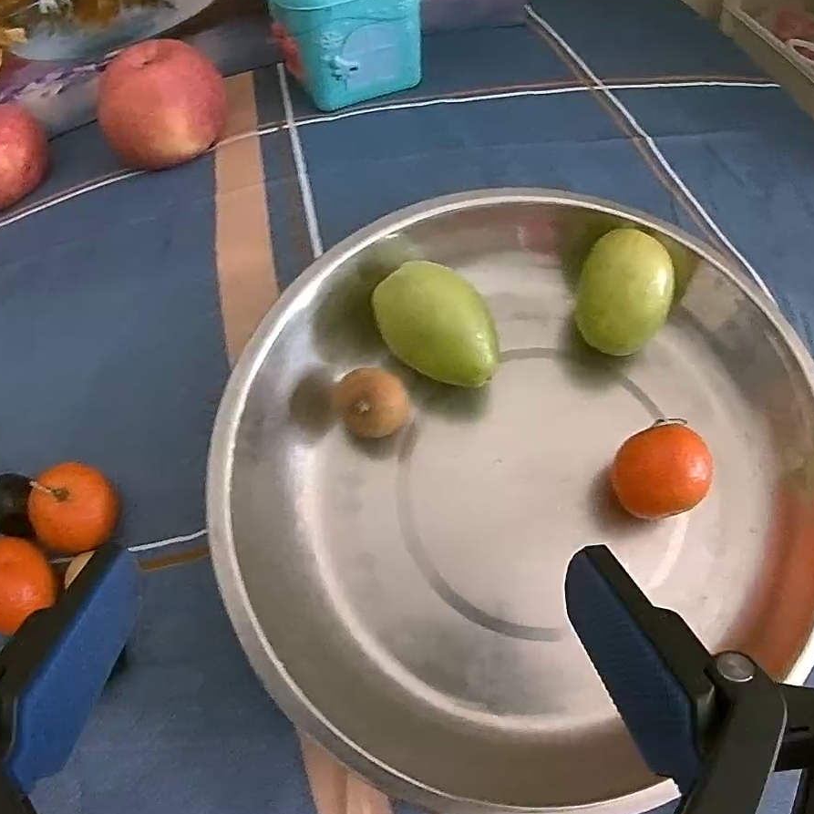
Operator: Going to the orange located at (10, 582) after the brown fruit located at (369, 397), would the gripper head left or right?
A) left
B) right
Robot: A
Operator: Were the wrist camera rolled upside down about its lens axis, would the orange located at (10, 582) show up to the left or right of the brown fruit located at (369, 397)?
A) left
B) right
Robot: B
